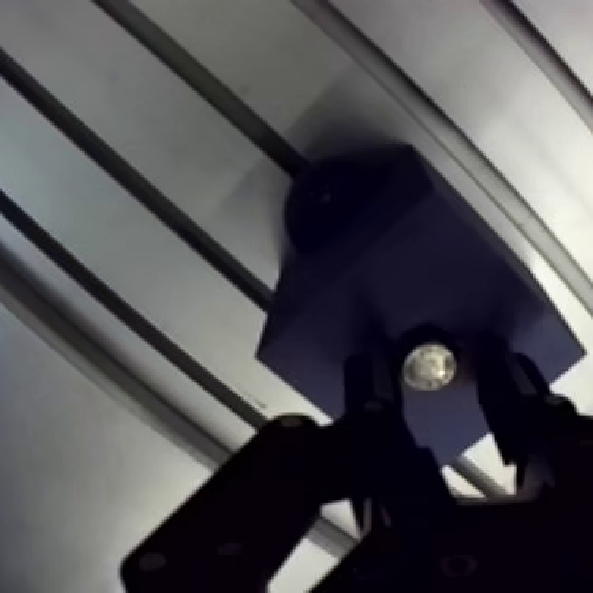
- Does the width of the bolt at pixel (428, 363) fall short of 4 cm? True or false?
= True
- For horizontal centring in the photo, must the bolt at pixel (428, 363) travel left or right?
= left
